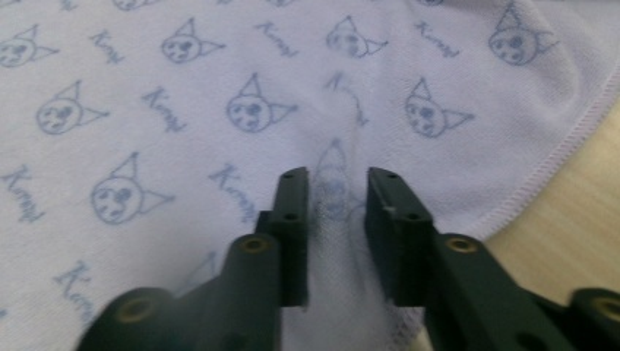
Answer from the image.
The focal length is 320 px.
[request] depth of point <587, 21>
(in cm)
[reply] about 14.4 cm
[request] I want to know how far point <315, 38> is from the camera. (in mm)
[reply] about 170 mm
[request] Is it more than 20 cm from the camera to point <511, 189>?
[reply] no
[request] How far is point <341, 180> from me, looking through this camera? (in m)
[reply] about 0.119 m
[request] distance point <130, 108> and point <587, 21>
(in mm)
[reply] about 226 mm
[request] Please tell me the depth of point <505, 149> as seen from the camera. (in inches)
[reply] about 4.7 in
